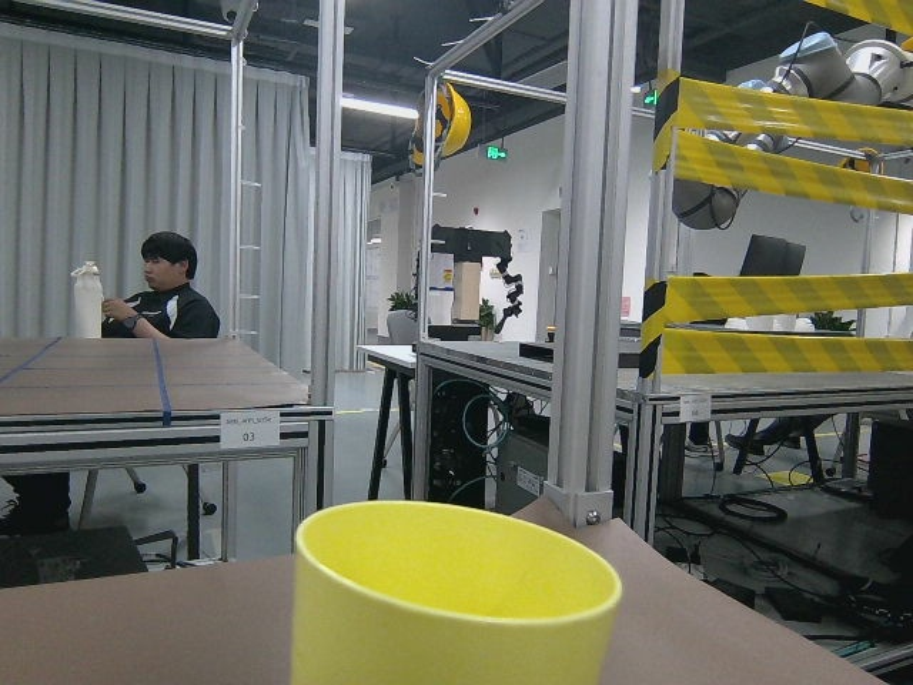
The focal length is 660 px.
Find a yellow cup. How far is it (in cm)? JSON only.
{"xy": [368, 592], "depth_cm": 16.3}
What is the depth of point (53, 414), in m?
0.84
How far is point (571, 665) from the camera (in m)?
0.18
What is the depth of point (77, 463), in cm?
83.2
